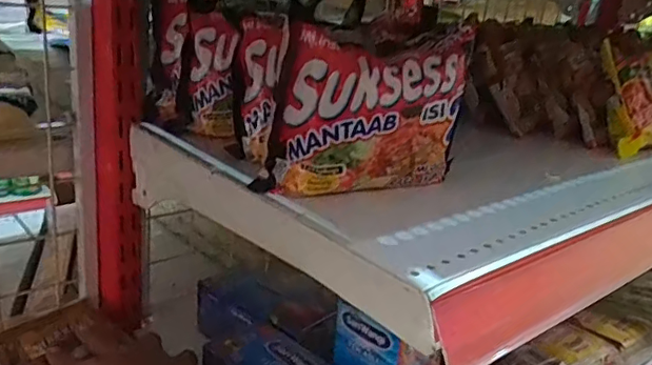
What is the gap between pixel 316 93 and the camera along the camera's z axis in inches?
13.86

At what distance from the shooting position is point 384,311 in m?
0.297

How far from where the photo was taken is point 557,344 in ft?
1.854

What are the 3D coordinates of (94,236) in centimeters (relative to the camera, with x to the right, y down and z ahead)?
(-21.4, 5.0, 55.2)

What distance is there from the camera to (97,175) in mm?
535

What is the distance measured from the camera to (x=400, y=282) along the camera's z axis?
287 mm

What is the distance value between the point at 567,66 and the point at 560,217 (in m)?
0.168

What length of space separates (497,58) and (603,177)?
178 mm

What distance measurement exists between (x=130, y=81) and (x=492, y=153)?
0.370m

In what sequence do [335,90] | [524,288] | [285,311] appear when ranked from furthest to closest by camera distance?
1. [524,288]
2. [285,311]
3. [335,90]

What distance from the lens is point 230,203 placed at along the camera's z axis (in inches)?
15.68

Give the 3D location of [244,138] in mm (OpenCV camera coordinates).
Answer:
(-59, -32, 434)

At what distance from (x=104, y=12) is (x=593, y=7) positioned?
0.837 metres

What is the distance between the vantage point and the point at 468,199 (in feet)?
2.160

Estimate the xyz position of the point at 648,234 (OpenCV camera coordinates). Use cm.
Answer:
(46.6, 7.5, 85.2)

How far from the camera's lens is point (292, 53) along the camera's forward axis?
35.6 centimetres

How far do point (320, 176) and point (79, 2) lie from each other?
0.264 m

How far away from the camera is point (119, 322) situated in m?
0.557

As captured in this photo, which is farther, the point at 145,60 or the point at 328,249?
the point at 145,60

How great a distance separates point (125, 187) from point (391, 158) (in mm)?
262

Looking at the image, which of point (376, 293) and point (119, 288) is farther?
point (119, 288)

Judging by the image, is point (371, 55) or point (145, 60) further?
point (145, 60)

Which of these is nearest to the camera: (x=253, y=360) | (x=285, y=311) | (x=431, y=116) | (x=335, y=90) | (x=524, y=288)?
(x=335, y=90)
